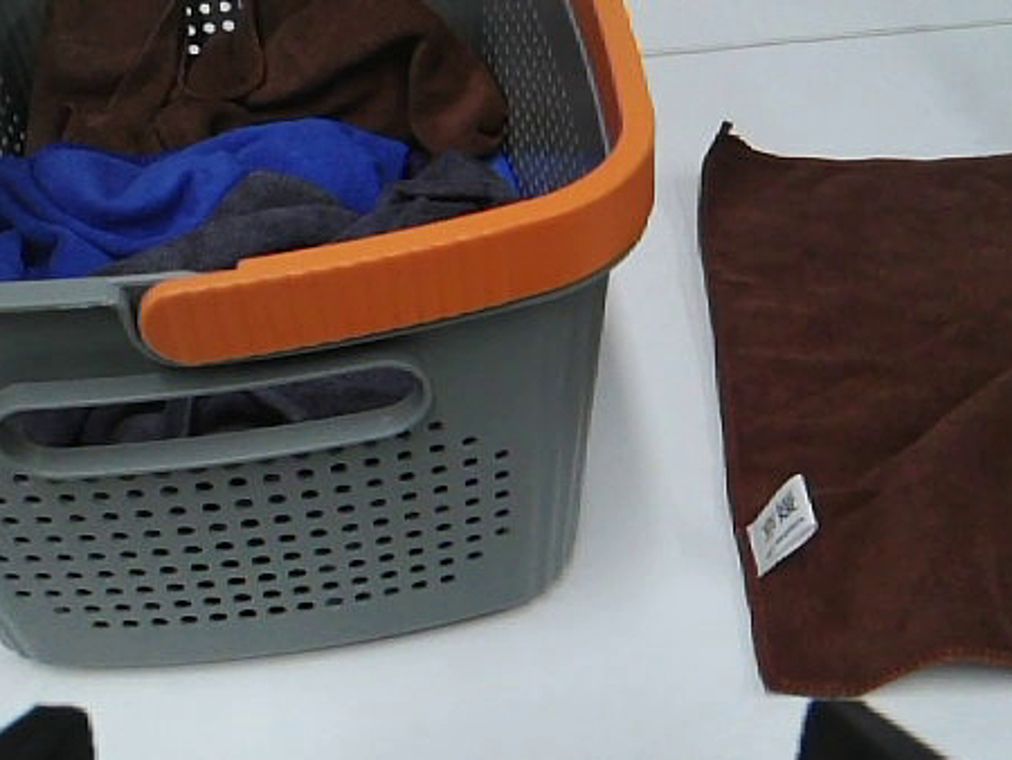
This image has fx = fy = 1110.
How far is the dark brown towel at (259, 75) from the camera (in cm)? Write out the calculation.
Physical span ~ 21.7 cm
Endpoints: (35, 74), (491, 77)
Span in the image = sqrt((491 - 35)**2 + (77 - 74)**2) = 456 px
Depth = focal length * physical span / span in the image = 1110 * 21.7 / 456 = 52.8 cm
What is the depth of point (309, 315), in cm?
27.6
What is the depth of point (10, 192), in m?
0.478
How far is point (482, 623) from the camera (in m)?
0.428
